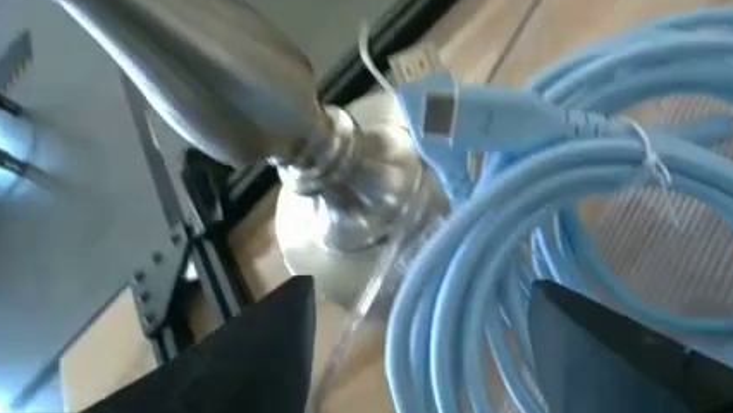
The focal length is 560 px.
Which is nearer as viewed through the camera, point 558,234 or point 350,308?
point 558,234

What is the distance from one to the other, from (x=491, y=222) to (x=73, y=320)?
2422 millimetres

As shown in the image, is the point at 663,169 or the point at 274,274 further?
the point at 274,274

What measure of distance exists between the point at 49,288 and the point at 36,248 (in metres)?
0.30

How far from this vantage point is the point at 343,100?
380 millimetres

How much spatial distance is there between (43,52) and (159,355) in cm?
382.9

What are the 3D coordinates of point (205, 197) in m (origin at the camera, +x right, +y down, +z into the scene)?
(-0.115, -0.007, 0.400)

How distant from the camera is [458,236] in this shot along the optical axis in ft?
0.53

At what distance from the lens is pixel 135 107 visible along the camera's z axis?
2607 mm

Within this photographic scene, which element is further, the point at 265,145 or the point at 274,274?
the point at 274,274

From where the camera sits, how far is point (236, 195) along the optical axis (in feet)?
1.31

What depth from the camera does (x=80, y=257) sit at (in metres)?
2.37

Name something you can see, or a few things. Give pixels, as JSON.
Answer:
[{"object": "coiled pale-blue USB cable", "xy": [642, 217]}]

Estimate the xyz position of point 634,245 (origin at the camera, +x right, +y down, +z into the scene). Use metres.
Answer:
(0.121, 0.018, 0.250)

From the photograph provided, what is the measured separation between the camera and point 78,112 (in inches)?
115.40

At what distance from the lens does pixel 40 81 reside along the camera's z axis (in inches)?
133.44

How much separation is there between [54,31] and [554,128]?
4101 mm

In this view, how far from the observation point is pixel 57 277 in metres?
2.39
